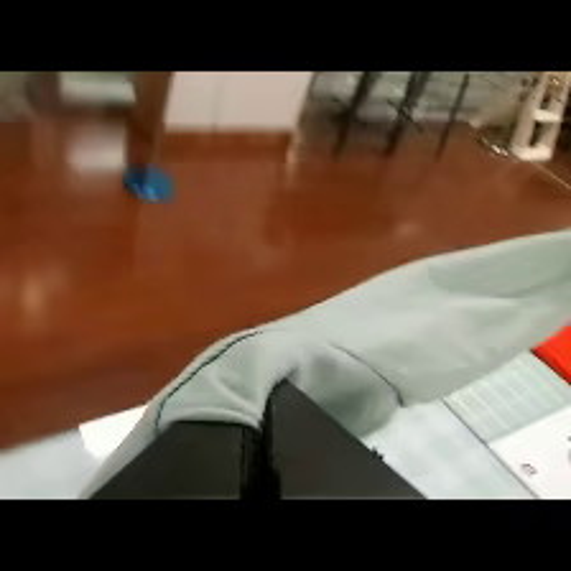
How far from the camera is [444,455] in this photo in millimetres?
964

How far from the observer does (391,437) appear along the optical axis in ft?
3.157

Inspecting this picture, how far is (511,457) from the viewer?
1002 mm

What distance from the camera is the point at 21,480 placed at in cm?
73.8

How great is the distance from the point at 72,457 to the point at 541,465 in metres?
0.739

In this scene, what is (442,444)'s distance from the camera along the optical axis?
979mm

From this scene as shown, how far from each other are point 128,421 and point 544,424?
729 millimetres

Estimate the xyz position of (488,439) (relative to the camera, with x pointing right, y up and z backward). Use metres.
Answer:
(0.369, -0.240, -1.017)

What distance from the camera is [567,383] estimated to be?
121.0 centimetres

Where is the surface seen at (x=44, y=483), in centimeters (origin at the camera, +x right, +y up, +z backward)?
(-26.9, -22.9, -74.5)

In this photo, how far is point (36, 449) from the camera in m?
0.773

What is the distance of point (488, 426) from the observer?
1.044 m

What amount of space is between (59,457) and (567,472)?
79.7cm

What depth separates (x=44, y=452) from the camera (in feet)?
2.536

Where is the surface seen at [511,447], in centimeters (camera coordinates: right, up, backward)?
(40.8, -25.4, -102.0)
